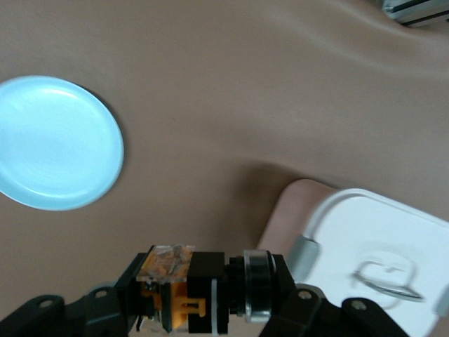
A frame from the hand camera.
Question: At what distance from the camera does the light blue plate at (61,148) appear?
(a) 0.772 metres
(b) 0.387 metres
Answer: b

